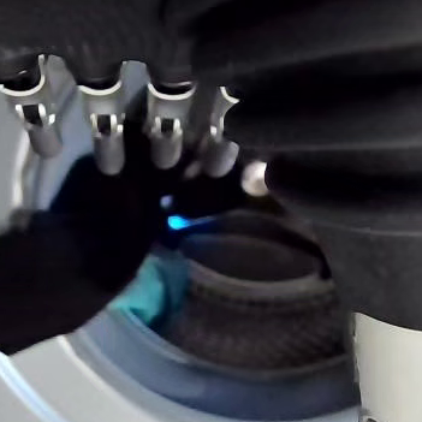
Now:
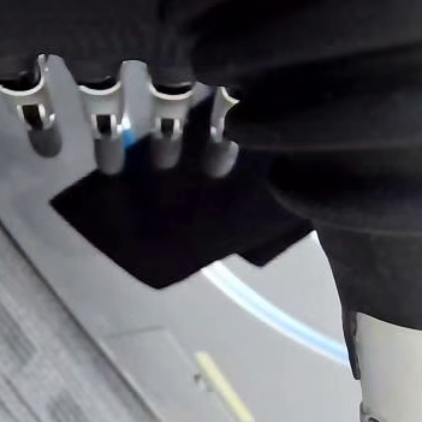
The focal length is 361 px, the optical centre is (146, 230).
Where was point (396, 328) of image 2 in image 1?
on the gripper
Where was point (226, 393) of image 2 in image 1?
out of view
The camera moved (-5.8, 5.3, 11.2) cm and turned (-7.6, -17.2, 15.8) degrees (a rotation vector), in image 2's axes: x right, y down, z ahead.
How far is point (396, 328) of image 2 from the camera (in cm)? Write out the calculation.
In image 1: it moves with the camera, so can't triangulate
Estimated depth: about 7.4 cm
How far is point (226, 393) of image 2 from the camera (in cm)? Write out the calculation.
In image 1: out of view, so can't triangulate
Estimated depth: about 31.8 cm
